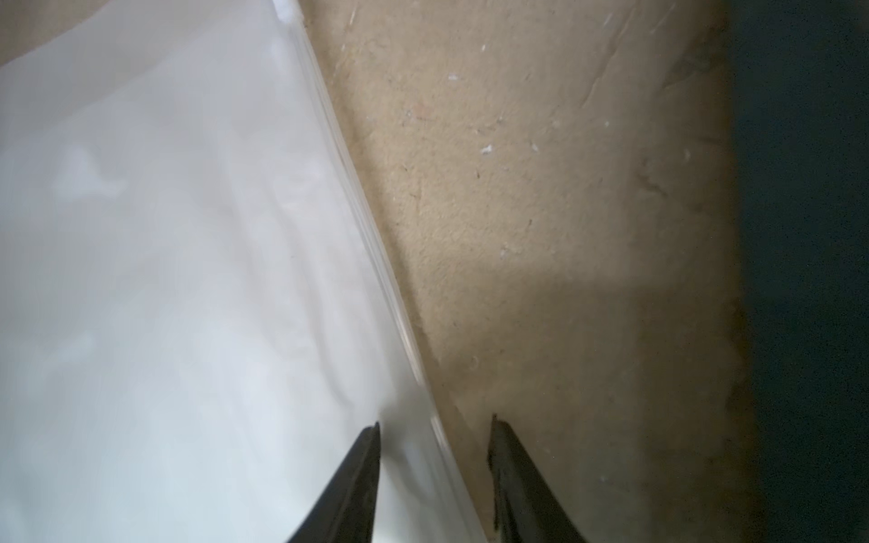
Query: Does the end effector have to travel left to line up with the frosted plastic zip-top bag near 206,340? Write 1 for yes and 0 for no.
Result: 1
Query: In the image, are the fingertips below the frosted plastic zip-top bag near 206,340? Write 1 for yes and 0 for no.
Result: 1
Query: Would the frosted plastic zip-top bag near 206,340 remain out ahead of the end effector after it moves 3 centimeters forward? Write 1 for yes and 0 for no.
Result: 0
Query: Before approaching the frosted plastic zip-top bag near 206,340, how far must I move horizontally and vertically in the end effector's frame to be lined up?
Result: 7.7 centimeters to the left; 2.2 centimeters up
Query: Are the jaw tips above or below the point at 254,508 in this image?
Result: above
